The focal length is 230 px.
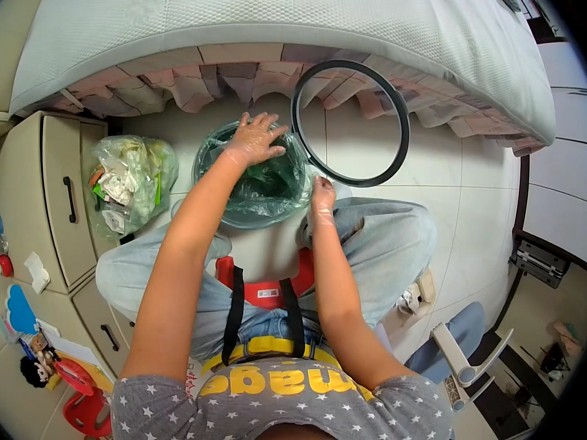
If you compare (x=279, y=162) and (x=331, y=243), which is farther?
(x=279, y=162)

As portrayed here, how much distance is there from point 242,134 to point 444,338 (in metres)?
0.78

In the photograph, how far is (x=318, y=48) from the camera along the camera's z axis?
12.38 inches

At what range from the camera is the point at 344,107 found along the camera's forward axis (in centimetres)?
73.8

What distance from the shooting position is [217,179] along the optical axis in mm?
351

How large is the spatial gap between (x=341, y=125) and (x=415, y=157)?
0.41m

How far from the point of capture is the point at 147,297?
0.22m

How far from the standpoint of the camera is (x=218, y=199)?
34.2 centimetres

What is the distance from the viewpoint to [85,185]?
0.45 m

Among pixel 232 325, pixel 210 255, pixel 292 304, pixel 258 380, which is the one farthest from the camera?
pixel 210 255

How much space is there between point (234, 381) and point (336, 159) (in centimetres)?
77.6

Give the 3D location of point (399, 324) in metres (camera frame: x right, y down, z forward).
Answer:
(0.572, 0.552, 1.004)

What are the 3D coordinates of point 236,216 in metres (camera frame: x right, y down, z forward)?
(-0.134, -0.009, 0.515)

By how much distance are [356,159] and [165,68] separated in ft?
2.27

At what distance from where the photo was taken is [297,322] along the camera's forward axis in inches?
17.55

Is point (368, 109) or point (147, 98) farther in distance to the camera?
point (368, 109)

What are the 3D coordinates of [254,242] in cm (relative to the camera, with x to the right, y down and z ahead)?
(-14.4, 8.3, 83.1)

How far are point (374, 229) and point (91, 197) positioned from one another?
79.9 cm

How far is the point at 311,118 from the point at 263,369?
30.67 inches

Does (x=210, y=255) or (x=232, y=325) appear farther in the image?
(x=210, y=255)

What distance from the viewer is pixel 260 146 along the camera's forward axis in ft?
1.43

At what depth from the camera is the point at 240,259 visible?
0.85m

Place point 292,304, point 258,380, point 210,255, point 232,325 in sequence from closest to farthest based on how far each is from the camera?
point 258,380 → point 232,325 → point 292,304 → point 210,255
